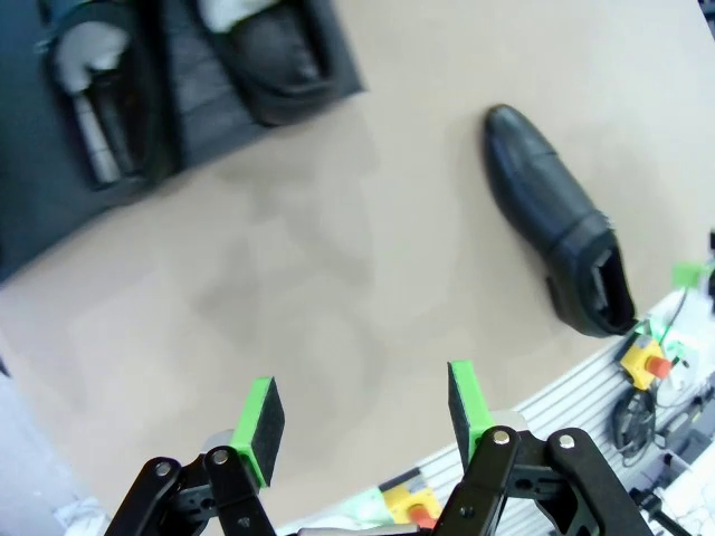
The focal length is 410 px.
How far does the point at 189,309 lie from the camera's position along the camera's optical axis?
36.5cm

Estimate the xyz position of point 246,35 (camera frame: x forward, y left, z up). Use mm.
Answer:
(236, 78, 164)

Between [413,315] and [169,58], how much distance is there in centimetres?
32.6

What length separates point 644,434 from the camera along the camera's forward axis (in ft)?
2.162

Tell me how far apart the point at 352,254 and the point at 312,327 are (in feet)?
0.267

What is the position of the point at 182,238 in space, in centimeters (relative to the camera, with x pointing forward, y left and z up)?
(35.4, 16.7, 3.4)

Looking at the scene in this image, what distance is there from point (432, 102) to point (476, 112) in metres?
0.049

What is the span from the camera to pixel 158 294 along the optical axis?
0.356 m

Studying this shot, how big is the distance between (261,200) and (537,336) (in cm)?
34.0

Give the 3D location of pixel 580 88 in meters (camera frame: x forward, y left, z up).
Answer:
(0.407, -0.267, 0.227)

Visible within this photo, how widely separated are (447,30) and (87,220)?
39.2cm

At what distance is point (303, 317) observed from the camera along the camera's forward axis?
387 mm

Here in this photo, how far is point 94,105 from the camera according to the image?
8.77 inches

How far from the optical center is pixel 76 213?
27.4cm

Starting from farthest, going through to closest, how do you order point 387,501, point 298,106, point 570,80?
point 387,501 > point 570,80 > point 298,106

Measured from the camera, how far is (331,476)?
0.419 metres

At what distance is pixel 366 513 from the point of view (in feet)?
1.895

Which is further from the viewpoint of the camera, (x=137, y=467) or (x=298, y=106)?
(x=137, y=467)

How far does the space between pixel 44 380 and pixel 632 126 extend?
78.5 cm

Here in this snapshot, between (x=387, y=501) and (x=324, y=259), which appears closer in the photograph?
(x=324, y=259)

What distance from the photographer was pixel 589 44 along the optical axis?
401 mm

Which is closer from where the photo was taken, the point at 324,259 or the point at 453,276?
the point at 324,259

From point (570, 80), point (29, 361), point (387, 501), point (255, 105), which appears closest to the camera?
point (255, 105)
